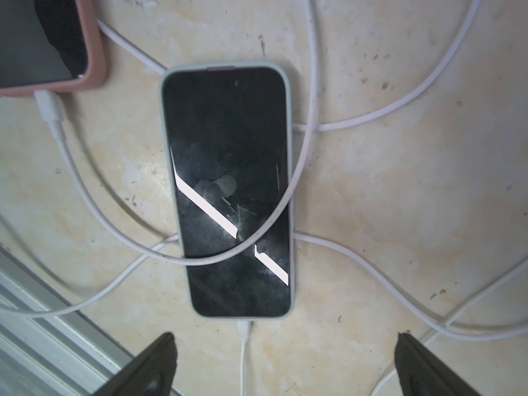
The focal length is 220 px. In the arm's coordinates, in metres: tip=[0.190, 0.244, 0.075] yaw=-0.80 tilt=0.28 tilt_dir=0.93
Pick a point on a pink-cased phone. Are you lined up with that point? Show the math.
Pink-cased phone: at (91, 79)
Spot straight below the gripper: (292, 271)
Offset right in the picture ~ -0.120 m
Offset up in the picture ~ 0.111 m
Picture right, in the arm's axes = (cos(yaw), sin(yaw)) = (cos(-0.80), sin(-0.80)) = (0.697, -0.717)
Picture up, in the arm's axes = (-sin(yaw), cos(yaw)) = (0.717, 0.697)
Move = offset right * picture right + offset up * picture up = -0.120 * (0.697, -0.717) + 0.111 * (0.717, 0.697) = (-0.004, 0.163) m
Goal = tip + move = (0.190, 0.244) + (-0.004, 0.163) = (0.186, 0.407) m
Length of the move = sqrt((-0.004)**2 + 0.163**2) = 0.163 m
Lined up (within 0.02 m)? 0.163 >= 0.02, so no
